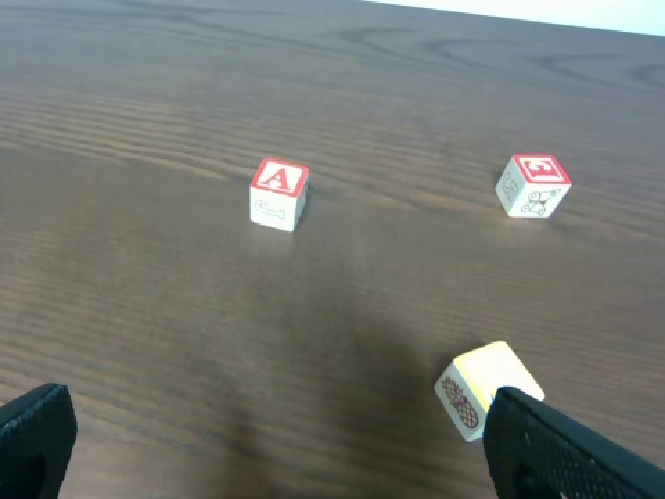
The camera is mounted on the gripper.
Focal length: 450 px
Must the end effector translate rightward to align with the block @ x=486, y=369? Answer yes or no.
Yes
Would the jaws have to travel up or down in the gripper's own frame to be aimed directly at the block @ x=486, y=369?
Down
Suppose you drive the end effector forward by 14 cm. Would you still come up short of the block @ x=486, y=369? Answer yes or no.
No
